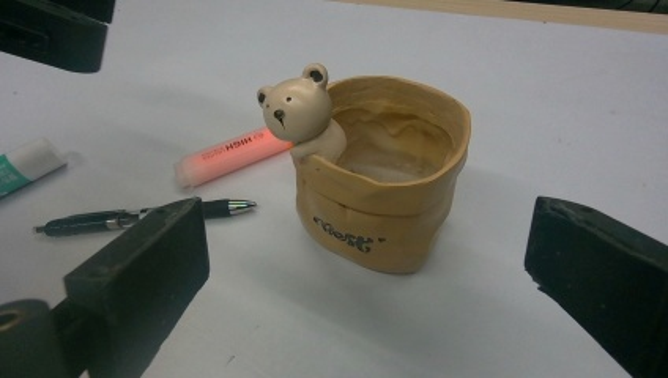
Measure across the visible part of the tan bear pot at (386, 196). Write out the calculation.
Actual size ≈ 9.2 cm
Edges: (343, 256), (417, 84)
Apparent size = √((417 - 343)² + (256 - 84)²) = 187 px
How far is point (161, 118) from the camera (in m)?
0.300
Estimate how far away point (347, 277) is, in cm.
18.4
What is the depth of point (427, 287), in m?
0.175
